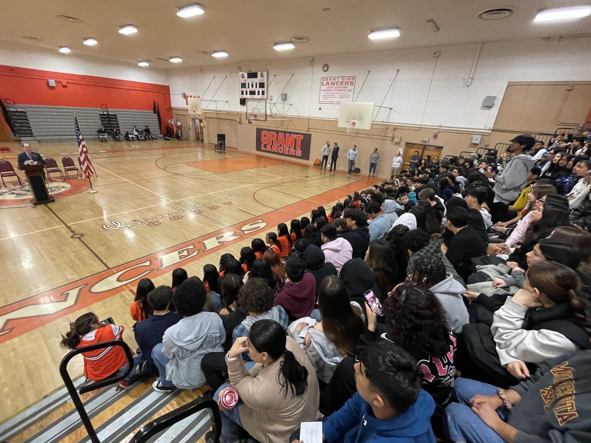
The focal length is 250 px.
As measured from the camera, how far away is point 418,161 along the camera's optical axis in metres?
11.4

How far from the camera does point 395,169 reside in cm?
1205

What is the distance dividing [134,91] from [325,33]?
17265 mm

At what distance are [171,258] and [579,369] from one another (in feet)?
17.5

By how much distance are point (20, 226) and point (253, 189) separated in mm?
6209

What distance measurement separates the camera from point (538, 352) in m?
1.24

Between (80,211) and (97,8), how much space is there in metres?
6.32

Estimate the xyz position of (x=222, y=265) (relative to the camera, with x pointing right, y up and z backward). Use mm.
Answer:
(-979, -581, -3377)

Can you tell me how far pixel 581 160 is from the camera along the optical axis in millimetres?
4058

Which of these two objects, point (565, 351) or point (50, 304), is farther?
point (50, 304)

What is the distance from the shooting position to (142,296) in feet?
9.32

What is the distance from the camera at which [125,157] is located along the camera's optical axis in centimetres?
1362

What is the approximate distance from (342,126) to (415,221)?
10.8 metres

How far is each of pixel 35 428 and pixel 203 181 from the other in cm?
901

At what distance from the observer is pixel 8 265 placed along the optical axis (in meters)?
4.45

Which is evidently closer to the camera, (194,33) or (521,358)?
(521,358)

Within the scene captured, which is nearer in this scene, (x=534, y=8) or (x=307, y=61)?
(x=534, y=8)

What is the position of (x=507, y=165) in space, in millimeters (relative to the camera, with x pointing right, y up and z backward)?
(3774, 1000, -4530)

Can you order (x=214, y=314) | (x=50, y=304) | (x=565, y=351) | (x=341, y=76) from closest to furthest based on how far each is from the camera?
(x=565, y=351) < (x=214, y=314) < (x=50, y=304) < (x=341, y=76)

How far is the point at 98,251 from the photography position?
5056mm

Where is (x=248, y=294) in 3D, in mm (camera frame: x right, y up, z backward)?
(-382, -586, -2021)

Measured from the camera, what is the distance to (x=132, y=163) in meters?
12.5

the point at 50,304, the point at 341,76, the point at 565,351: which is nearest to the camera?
the point at 565,351
